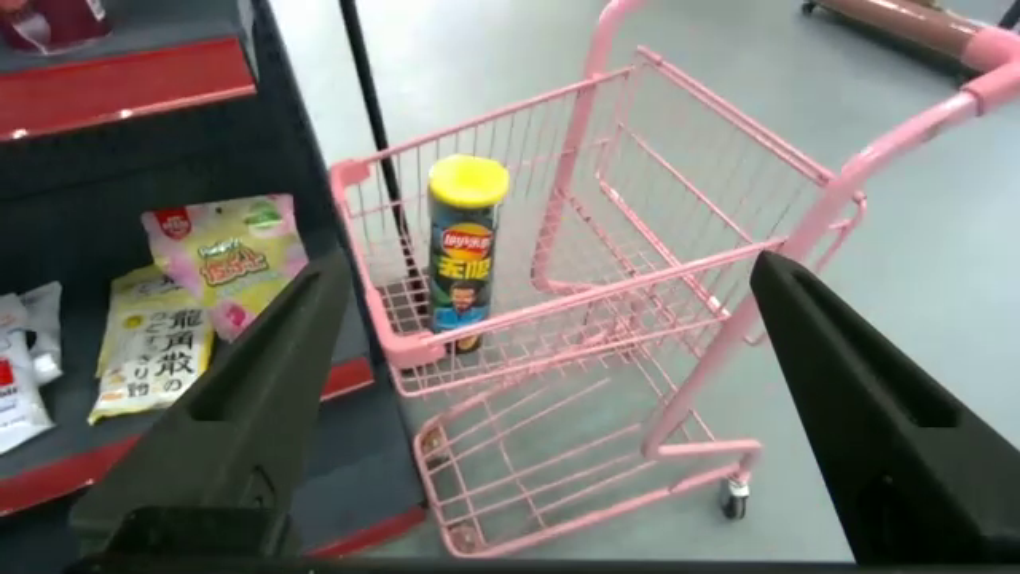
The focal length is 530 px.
In distance from the camera, the pink cart compared with the red shelf lip is farther.
Since the yellow lid won't move, the pink cart must go to the left in the image to meet it.
the depth move for the yellow lid to reach the pink cart, relative to the camera, is farther
Answer: to be horizontally centred in the photo, the red shelf lip moves right.
